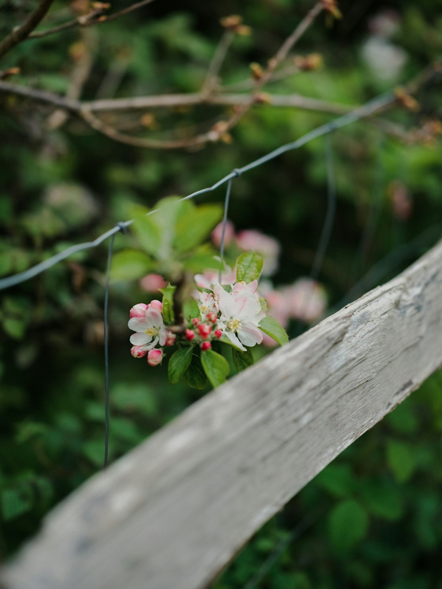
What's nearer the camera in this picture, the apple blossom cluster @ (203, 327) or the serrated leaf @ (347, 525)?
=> The apple blossom cluster
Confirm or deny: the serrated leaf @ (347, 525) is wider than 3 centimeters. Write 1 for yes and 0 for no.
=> 1
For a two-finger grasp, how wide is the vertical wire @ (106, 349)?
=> Roughly 0.2 centimeters
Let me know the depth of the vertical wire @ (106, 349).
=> Roughly 42.1 centimeters
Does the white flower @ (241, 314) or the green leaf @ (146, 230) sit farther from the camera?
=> The white flower
